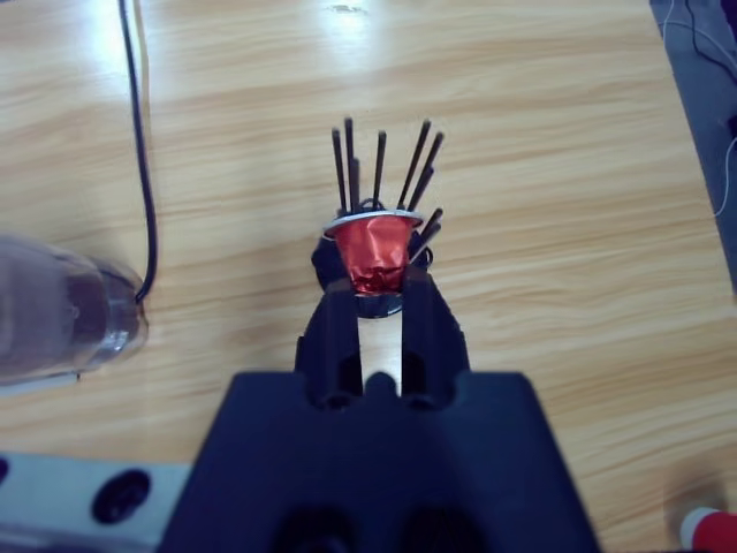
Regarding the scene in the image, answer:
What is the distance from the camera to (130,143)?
1.095 feet

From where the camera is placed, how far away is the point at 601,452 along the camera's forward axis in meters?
0.346

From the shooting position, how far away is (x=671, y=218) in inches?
14.84

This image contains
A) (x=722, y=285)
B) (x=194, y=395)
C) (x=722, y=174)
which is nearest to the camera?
(x=194, y=395)

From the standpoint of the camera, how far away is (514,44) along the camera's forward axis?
14.93 inches

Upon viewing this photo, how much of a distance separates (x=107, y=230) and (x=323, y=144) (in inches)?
8.82

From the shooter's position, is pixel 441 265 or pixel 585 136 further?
pixel 585 136

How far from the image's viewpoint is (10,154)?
12.73 inches

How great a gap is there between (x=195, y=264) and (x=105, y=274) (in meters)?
0.070

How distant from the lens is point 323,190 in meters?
0.347

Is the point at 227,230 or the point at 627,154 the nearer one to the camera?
the point at 227,230

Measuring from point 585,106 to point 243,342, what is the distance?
1.461ft

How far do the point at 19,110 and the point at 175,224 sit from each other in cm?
20.6

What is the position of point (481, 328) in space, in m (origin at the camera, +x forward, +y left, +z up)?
(0.348, -0.106, -0.036)

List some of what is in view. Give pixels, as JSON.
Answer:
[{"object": "black wire capsule stand", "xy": [380, 173]}, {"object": "red capsule", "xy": [371, 257]}]

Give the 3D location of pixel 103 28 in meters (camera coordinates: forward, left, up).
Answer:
(0.344, 0.289, 0.278)

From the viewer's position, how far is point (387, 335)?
33.8 cm

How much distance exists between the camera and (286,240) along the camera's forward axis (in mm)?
339
